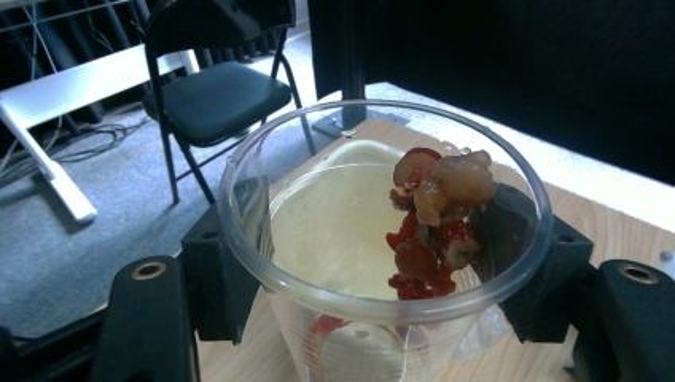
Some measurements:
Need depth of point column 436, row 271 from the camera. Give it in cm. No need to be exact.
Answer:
9 centimeters or so.
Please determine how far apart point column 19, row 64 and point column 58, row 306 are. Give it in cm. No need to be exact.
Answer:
~110 centimeters
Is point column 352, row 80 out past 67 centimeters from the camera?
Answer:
yep
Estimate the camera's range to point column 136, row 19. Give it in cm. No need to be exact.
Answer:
It's about 172 centimeters away.
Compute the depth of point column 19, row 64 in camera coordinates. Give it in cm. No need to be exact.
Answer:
Point column 19, row 64 sits about 148 centimeters away.
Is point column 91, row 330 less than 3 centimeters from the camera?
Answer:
nope
